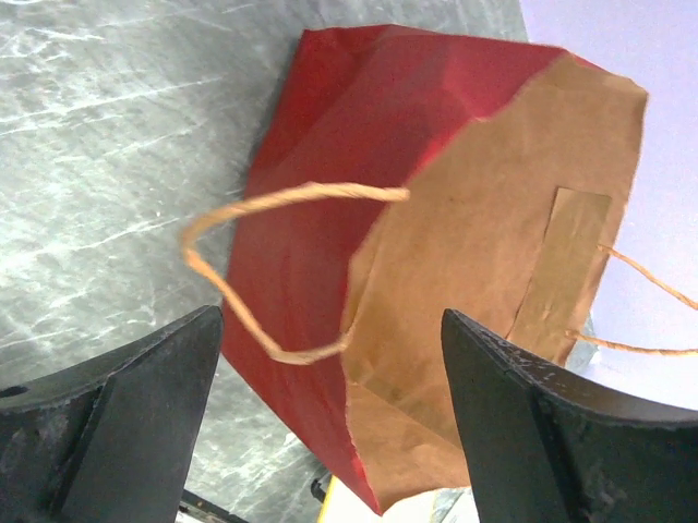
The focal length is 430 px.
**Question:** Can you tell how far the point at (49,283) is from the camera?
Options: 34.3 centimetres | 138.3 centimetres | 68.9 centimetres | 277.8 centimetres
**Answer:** 34.3 centimetres

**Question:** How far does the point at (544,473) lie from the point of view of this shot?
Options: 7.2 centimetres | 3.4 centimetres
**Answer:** 7.2 centimetres

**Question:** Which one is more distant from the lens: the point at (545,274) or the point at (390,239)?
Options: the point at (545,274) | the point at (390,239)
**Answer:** the point at (390,239)

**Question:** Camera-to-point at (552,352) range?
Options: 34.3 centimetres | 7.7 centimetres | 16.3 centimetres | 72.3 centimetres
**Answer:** 34.3 centimetres

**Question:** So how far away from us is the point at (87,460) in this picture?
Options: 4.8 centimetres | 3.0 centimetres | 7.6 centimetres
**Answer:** 7.6 centimetres

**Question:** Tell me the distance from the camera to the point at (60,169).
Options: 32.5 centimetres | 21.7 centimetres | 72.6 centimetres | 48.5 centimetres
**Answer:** 32.5 centimetres

